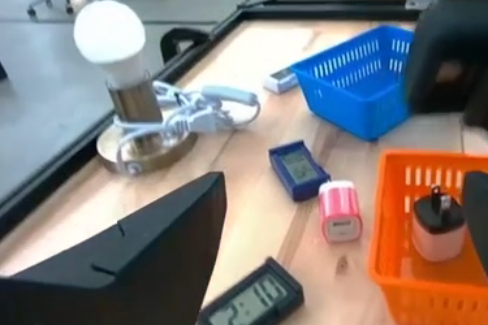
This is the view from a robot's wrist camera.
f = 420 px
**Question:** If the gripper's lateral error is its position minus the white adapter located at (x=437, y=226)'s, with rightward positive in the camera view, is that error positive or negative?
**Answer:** negative

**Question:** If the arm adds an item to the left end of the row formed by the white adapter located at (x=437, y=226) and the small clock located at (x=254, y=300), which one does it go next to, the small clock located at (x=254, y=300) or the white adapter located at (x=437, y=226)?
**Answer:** the small clock

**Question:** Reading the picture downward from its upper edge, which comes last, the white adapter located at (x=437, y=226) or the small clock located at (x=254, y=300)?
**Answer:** the small clock

